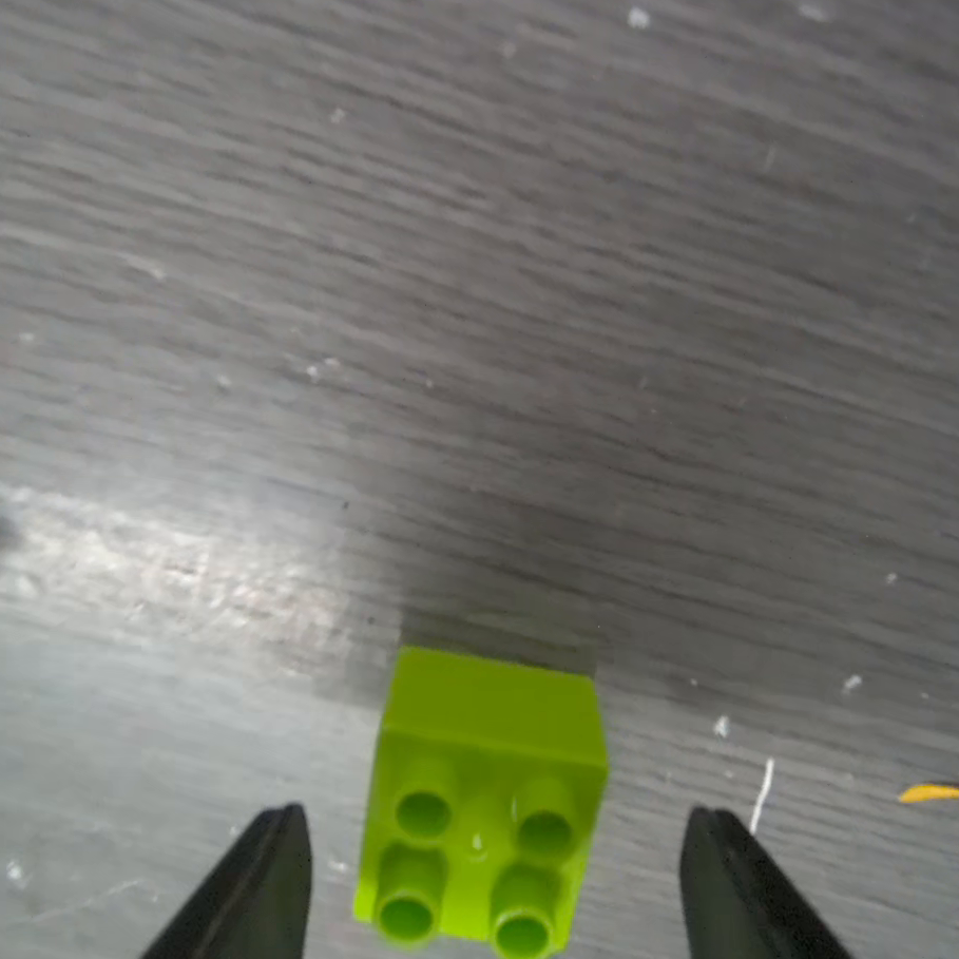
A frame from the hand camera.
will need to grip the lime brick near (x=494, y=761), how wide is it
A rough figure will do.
roughly 0.03 meters

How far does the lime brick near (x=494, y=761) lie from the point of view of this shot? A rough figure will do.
roughly 0.09 meters

